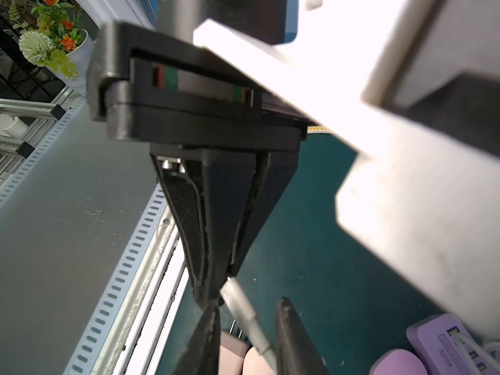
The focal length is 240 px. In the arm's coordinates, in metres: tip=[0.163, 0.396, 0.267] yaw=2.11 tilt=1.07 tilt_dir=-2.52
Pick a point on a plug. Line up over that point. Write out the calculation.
Plug: pixel (249, 322)
Going straight down, the gripper lands at: (248, 318)
Offset right in the picture ≈ 0.000 m
Offset up in the picture ≈ -0.001 m
Picture right, in the arm's axes = (cos(yaw), sin(yaw)) = (cos(2.11), sin(2.11)) = (-0.513, 0.858)
Picture up, in the arm's axes = (-sin(yaw), cos(yaw)) = (-0.858, -0.513)
Move = offset right × picture right + offset up × picture up = 0.000 × (-0.513, 0.858) + (-0.001) × (-0.858, -0.513) = (0.001, 0.001) m
New position = tip + move = (0.163, 0.396) + (0.001, 0.001) = (0.164, 0.397) m
Length of the move = √(0.001² + 0.001²) = 0.001 m
Lined up before the move (within 0.02 m)? 0.001 < 0.02, so yes
